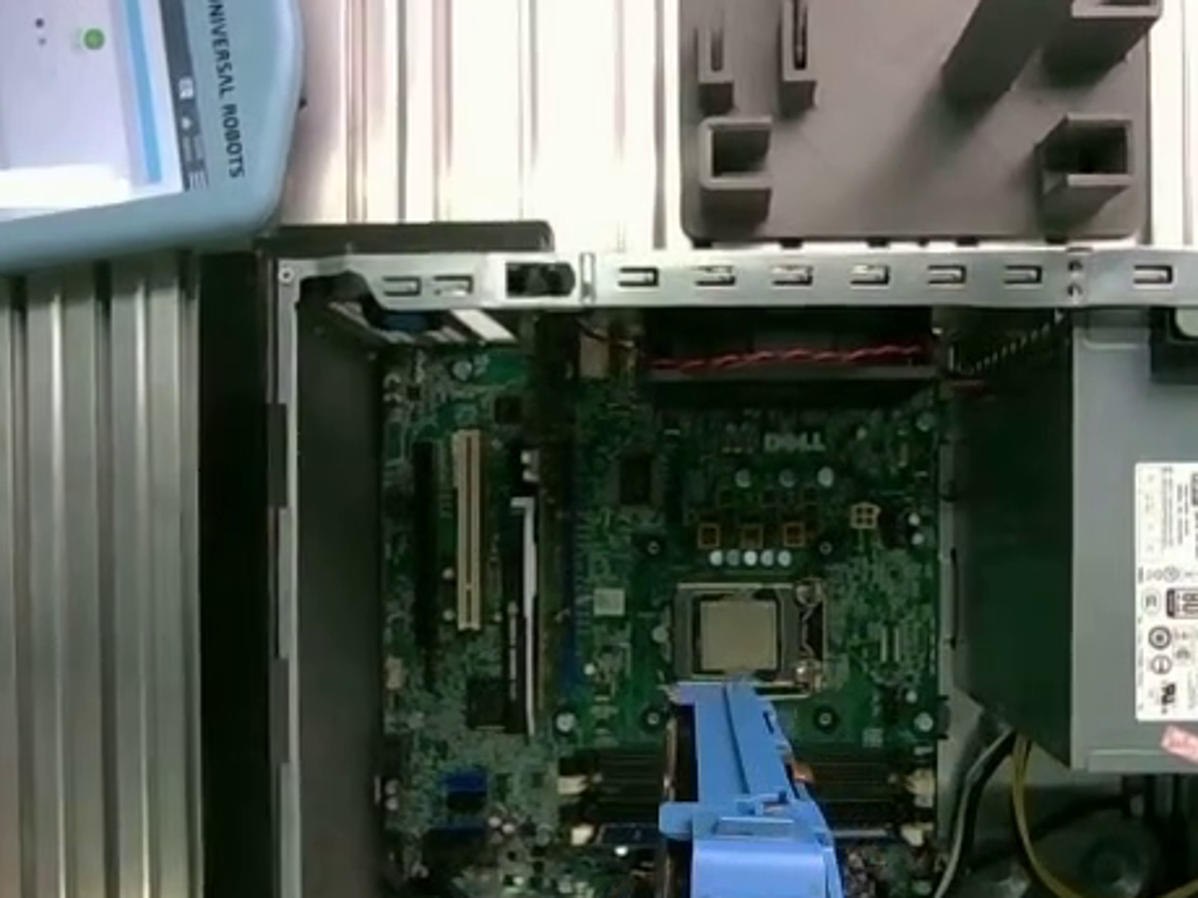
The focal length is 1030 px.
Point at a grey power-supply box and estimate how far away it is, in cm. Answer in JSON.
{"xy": [1149, 576], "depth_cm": 30.7}
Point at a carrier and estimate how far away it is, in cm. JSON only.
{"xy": [746, 886], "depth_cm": 13.0}
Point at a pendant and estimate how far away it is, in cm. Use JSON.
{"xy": [55, 68], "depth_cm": 44.0}
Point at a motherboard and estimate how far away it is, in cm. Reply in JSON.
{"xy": [733, 537], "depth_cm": 44.8}
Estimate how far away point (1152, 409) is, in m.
0.31
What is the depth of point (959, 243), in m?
0.46
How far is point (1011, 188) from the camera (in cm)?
45.7
